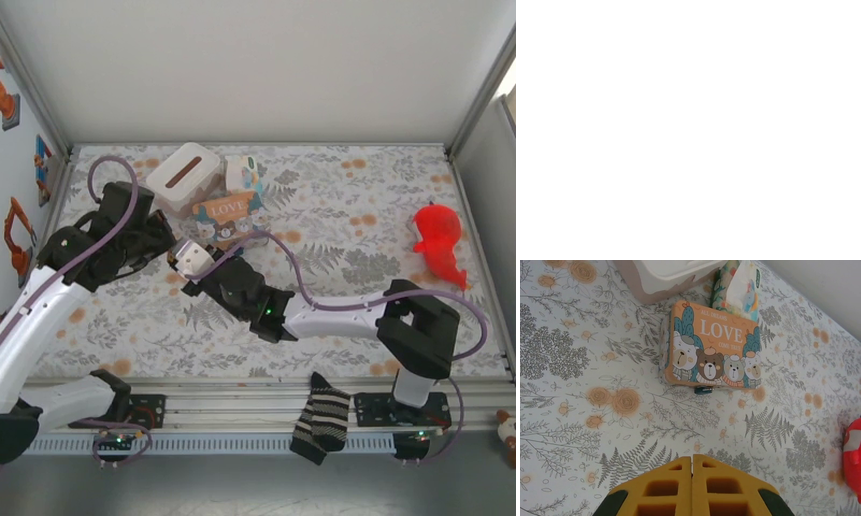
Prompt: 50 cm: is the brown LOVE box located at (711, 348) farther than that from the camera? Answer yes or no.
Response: No.

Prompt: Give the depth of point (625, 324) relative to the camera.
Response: 35.7 cm.

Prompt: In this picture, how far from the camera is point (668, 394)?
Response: 37.7 cm.

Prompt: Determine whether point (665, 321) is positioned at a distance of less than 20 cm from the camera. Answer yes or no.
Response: No.

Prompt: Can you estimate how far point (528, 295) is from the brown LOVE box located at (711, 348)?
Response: 28.0 cm.

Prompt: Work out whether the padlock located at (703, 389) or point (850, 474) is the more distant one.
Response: Point (850, 474).

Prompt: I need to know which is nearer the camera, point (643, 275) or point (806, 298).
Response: Point (643, 275).

